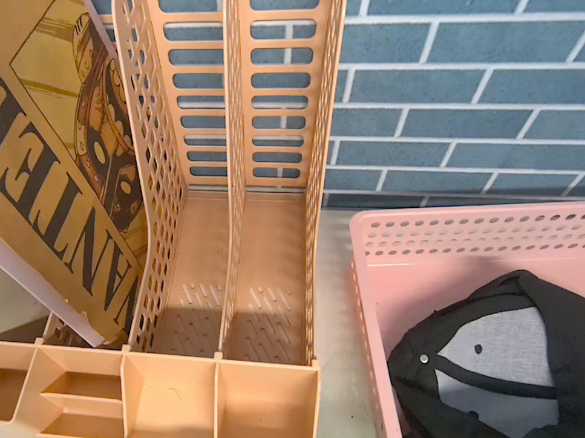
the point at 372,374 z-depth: 0.356 m
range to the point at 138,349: 0.353 m
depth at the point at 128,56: 0.320 m
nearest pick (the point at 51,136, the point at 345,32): The point at 51,136
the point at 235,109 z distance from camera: 0.383 m
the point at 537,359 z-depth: 0.428 m
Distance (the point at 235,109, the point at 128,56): 0.102 m
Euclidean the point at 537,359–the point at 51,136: 0.473 m
